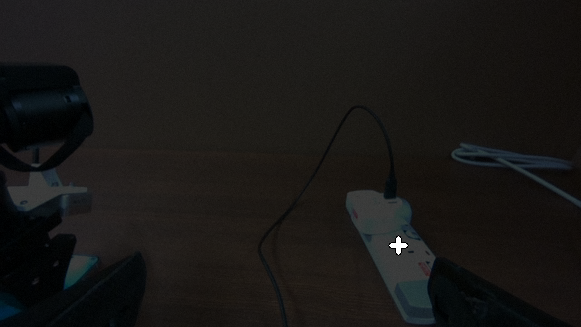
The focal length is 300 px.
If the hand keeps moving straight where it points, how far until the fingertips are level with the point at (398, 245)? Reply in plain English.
The point at (398, 245) is 0.198 m ahead.
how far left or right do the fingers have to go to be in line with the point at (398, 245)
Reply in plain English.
Roughly 0.127 m right for the point at (398, 245).
